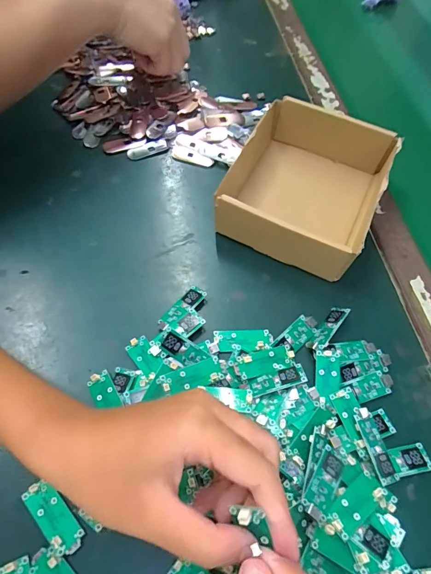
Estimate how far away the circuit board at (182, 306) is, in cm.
32.1
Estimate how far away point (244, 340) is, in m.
0.30
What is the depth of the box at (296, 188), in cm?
36.6
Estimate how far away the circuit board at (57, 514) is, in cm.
24.3
